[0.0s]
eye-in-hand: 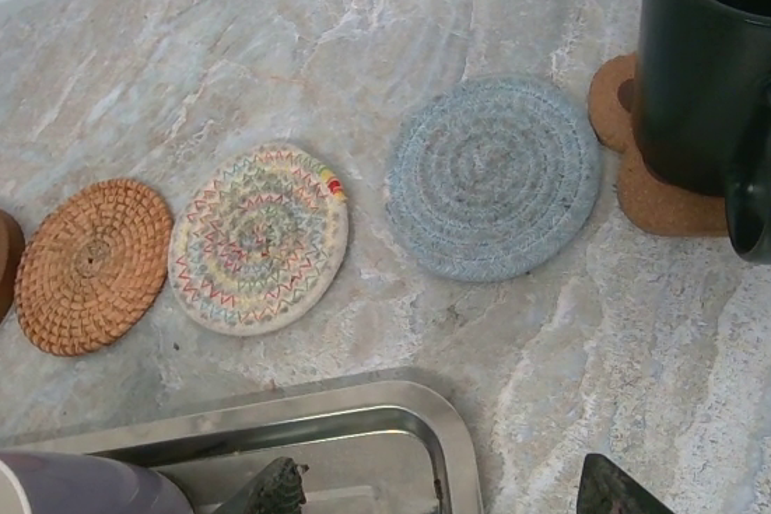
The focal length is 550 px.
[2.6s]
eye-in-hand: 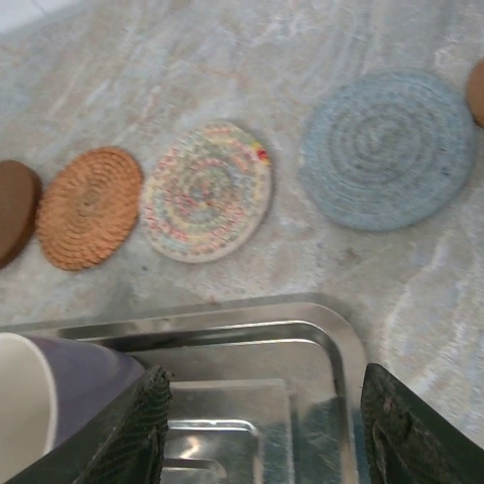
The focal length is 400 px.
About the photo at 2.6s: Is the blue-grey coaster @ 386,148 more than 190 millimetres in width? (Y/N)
N

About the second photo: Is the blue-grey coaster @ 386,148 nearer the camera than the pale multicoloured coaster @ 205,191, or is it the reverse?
Pretty sure it's the blue-grey coaster.

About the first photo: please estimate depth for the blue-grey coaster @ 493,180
Close to 257 millimetres.

